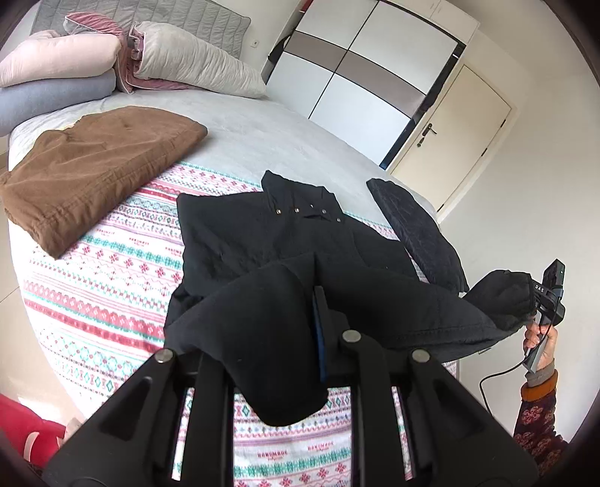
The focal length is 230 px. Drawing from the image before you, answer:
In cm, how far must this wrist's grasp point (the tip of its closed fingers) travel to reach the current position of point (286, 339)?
5.0

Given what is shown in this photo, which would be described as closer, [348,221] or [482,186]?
[348,221]

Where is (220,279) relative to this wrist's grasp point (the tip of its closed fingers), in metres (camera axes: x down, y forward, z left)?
(0.024, 0.190, 0.106)

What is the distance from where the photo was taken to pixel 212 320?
0.264 ft

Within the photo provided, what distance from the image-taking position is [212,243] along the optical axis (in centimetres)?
35.9

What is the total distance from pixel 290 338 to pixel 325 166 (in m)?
0.916

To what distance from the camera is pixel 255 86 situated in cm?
123.0

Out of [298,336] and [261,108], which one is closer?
[298,336]

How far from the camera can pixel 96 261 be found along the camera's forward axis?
25.1 centimetres

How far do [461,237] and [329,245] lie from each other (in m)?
2.117

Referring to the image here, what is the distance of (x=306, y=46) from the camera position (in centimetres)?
182.2

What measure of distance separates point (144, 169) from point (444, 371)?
52.5cm

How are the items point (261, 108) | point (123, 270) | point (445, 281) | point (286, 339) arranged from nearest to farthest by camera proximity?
point (286, 339) < point (123, 270) < point (445, 281) < point (261, 108)

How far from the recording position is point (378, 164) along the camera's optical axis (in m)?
2.097

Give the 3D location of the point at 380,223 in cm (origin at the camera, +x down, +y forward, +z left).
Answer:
(-5.4, 78.3, -31.1)

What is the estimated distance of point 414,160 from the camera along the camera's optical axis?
94.96 inches

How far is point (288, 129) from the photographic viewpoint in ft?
3.619

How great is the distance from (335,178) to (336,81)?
66.69 inches

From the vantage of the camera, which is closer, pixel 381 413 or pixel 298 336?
pixel 381 413

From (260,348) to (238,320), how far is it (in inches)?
0.55

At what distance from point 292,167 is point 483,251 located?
5.603ft

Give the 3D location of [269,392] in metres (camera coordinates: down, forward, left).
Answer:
(0.052, 0.065, 0.008)

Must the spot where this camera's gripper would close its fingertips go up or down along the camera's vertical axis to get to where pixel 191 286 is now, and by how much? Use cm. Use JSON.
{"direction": "down", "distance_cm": 3.1}

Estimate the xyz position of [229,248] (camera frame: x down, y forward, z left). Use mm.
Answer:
(17, 372, 105)

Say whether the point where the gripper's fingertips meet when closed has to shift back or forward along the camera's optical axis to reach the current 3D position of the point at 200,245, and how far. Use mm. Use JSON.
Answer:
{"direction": "forward", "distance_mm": 213}

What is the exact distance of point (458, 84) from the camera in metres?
1.706

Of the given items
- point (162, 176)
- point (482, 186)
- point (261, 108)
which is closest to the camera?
point (162, 176)
